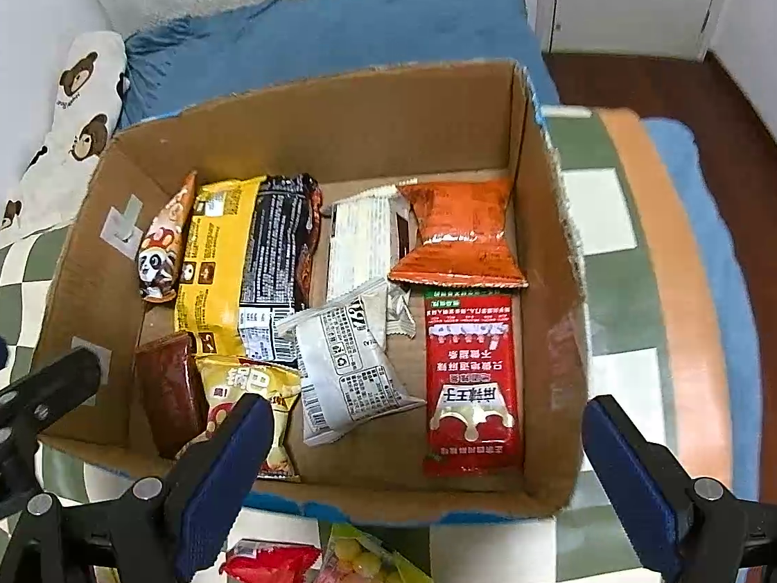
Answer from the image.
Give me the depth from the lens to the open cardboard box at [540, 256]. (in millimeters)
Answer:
roughly 212 millimeters
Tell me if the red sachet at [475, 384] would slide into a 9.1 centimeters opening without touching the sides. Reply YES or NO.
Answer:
YES
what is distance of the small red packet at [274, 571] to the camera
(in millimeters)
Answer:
roughly 222 millimeters
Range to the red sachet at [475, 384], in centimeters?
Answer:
roughly 24.2 centimeters
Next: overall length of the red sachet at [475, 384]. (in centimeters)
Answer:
roughly 10.9 centimeters
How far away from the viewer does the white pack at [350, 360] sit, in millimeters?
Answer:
roughly 241 millimeters
